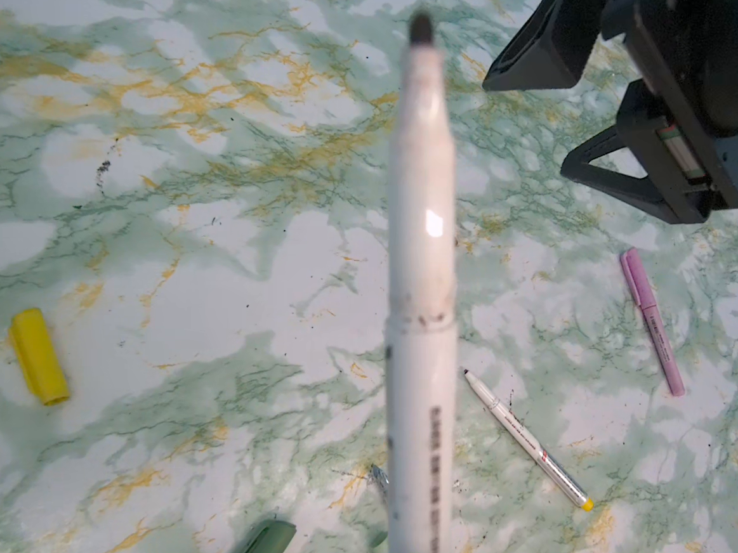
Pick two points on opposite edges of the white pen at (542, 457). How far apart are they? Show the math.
Real size ≈ 13.0 cm
Edges: (463, 371), (590, 509)
Size in the image = √((590 − 463)² + (509 − 371)²) = 188 px
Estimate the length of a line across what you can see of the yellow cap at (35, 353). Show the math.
Real size ≈ 4.2 cm
Edges: (21, 312), (54, 403)
Size in the image = √((54 − 21)² + (403 − 312)²) = 97 px
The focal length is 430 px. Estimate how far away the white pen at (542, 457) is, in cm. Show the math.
Distance = focal length × real size / size in the image = 430 × 13.0 / 188 = 29.7 cm
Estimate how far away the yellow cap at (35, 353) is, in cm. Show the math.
Distance = focal length × real size / size in the image = 430 × 4.2 / 97 = 18.6 cm
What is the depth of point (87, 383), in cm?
20.5
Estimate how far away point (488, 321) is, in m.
0.321
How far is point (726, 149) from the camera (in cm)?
16.5
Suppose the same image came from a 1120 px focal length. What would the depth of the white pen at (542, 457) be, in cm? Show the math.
Distance = focal length × real size / size in the image = 1120 × 13.0 / 188 = 77.4 cm
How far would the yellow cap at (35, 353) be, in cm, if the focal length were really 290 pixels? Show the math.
Distance = focal length × real size / size in the image = 290 × 4.2 / 97 = 12.6 cm
